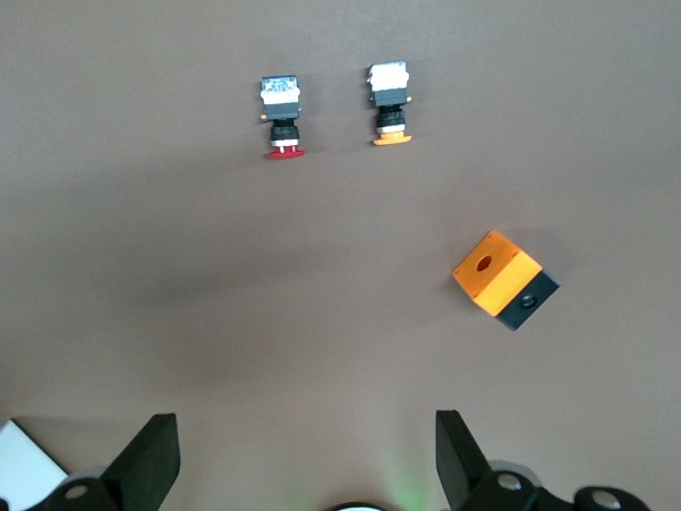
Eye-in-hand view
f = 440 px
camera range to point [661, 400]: 62 centimeters
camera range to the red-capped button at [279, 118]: 43 centimeters
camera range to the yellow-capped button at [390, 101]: 43 centimeters
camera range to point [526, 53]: 45 centimeters
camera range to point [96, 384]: 54 centimeters
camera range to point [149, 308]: 51 centimeters
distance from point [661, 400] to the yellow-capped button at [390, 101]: 58 centimeters
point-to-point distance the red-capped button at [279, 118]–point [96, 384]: 40 centimeters
